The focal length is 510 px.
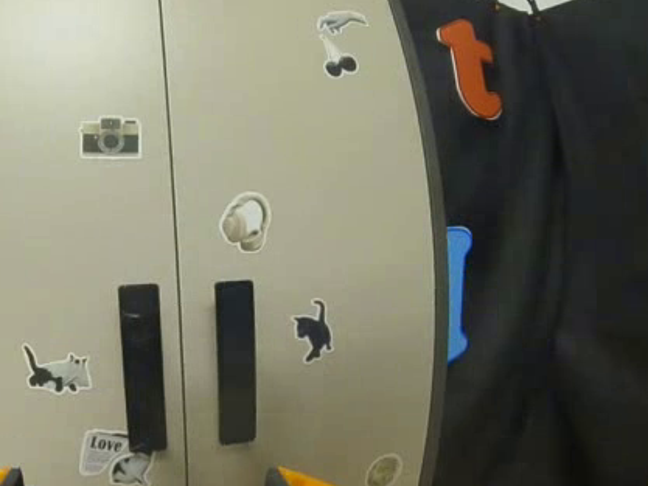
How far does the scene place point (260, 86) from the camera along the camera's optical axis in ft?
1.32

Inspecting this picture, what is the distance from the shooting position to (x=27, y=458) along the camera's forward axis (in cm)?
30.0

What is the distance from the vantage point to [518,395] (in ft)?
3.52

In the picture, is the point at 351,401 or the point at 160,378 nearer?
the point at 160,378

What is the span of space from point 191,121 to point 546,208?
96.9cm

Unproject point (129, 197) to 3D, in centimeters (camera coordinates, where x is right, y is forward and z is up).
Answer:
(-14.3, 34.8, 3.9)

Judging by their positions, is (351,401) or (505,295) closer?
(351,401)

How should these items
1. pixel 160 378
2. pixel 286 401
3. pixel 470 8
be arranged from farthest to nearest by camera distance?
pixel 470 8
pixel 286 401
pixel 160 378

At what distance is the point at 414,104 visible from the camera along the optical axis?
1.541 ft

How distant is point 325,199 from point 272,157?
0.195 ft

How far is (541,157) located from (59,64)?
3.496ft

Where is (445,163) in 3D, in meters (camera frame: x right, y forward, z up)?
(0.247, 0.956, 0.172)

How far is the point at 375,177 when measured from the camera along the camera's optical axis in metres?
0.44

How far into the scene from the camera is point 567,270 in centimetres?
113.7

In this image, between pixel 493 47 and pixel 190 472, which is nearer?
pixel 190 472

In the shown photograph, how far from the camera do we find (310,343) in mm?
407

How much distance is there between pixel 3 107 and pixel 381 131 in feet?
1.07

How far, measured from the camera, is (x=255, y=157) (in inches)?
15.52

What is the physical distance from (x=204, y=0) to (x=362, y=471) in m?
0.51

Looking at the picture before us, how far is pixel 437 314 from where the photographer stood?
467 mm

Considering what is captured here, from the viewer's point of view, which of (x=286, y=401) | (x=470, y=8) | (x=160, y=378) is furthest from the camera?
(x=470, y=8)

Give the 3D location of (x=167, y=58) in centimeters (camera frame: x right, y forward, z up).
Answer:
(-11.8, 36.8, 17.4)

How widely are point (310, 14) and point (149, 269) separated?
12.08 inches
